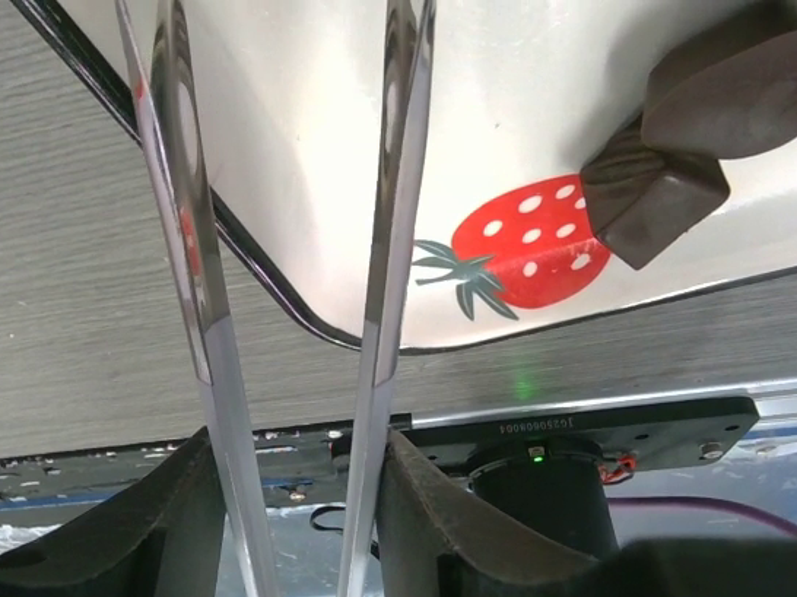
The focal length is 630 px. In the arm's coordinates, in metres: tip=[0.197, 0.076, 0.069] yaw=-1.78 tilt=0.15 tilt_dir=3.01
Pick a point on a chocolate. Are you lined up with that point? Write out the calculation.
Chocolate: pixel (745, 83)
Spot straight below the gripper: (296, 271)
Error right in the picture ≈ 0.086 m
Error up in the picture ≈ 0.064 m
Picture right, in the arm's axes = (cos(yaw), sin(yaw)) = (cos(-1.78), sin(-1.78)) = (-0.208, -0.978)
Picture up, in the arm's axes = (-sin(yaw), cos(yaw)) = (0.978, -0.208)
Move = error right × picture right + error up × picture up = 0.086 × (-0.208, -0.978) + 0.064 × (0.978, -0.208) = (0.045, -0.097) m
New position = tip + move = (0.197, 0.076) + (0.045, -0.097) = (0.242, -0.021) m
Length of the move = √(0.045² + (-0.097)²) = 0.107 m
Lined up (within 0.02 m)? 0.107 ≥ 0.02, so no
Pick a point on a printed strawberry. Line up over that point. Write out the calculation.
Printed strawberry: pixel (526, 256)
Spot straight below the gripper: (296, 271)
Error right in the picture ≈ 0.068 m
Error up in the picture ≈ -0.007 m (measured in the arm's xy plane; from this camera angle, the point appears above the landing spot)
Picture right, in the arm's axes = (cos(yaw), sin(yaw)) = (cos(-1.78), sin(-1.78)) = (-0.208, -0.978)
Picture up, in the arm's axes = (-sin(yaw), cos(yaw)) = (0.978, -0.208)
Move = error right × picture right + error up × picture up = 0.068 × (-0.208, -0.978) + (-0.007) × (0.978, -0.208) = (-0.021, -0.065) m
New position = tip + move = (0.197, 0.076) + (-0.021, -0.065) = (0.176, 0.011) m
Length of the move = √((-0.021)² + (-0.065)²) = 0.068 m
Already lined up (within 0.02 m)? 0.068 ≥ 0.02, so no
